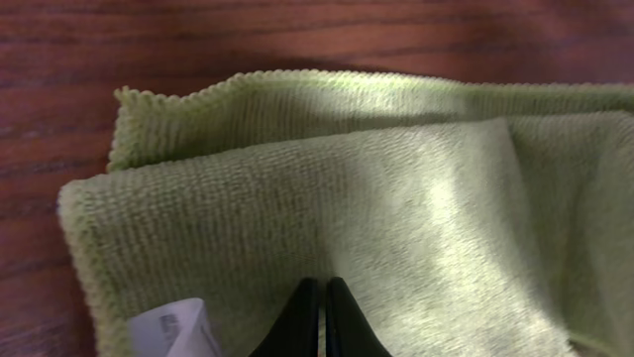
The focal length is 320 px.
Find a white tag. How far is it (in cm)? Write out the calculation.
Location: (170, 331)
Endpoints: (128, 327), (209, 327)
Span in the image = 209 − 128 = 81 px
True span ≈ 1.8 cm
Distance from the camera = focal length × true span ÷ span in the image = 320 × 1.8 ÷ 81 = 7.1 cm
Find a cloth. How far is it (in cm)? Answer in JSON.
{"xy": [434, 188], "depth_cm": 10.3}
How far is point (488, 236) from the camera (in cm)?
11.2
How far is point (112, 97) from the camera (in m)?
0.09
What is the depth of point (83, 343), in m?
0.08
